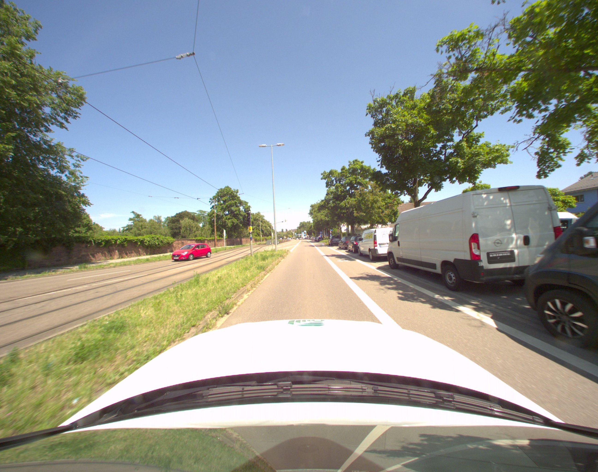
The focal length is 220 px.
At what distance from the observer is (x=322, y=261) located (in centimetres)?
1323

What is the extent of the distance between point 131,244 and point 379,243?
28.2 metres

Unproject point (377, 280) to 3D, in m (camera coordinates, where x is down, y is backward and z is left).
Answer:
(1.49, -7.31, -2.42)

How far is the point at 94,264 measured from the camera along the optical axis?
19078 millimetres

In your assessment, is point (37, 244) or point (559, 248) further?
point (37, 244)

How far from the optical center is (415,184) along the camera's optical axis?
43.9 ft

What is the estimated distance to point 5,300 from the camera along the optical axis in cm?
710

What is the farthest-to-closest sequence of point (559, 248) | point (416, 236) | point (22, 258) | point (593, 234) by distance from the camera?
point (22, 258) → point (416, 236) → point (559, 248) → point (593, 234)

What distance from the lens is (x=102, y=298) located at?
6.68m

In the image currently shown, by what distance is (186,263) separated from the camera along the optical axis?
56.1 feet

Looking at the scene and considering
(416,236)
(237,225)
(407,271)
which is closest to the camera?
(416,236)

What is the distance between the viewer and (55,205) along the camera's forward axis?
16507 mm

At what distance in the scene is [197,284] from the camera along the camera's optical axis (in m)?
6.95

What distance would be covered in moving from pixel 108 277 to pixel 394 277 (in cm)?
1362

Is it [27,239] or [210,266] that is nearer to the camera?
[210,266]

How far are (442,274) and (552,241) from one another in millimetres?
3341

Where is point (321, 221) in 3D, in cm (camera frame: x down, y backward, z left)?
(-369, -6124, -493)

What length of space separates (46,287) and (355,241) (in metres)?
17.7

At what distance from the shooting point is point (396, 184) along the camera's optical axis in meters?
14.3

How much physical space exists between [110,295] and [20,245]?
15824mm

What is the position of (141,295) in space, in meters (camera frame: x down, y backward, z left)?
(1.83, -6.82, 4.93)

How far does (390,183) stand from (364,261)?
20.4 feet
